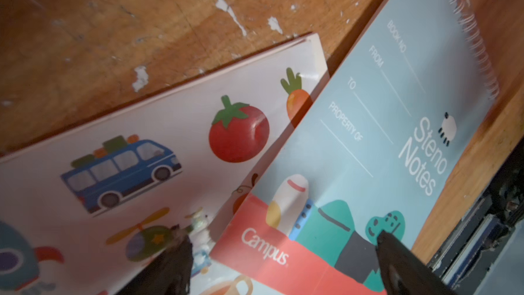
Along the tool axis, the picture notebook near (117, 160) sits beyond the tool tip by 1.2 centimetres.
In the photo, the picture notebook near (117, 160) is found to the left of the gripper.
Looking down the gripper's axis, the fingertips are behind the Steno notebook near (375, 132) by 6.2 centimetres.
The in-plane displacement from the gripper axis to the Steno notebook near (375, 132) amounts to 6.9 centimetres to the right and 2.6 centimetres up.
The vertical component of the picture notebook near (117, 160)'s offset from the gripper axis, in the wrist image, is 3.8 centimetres up.
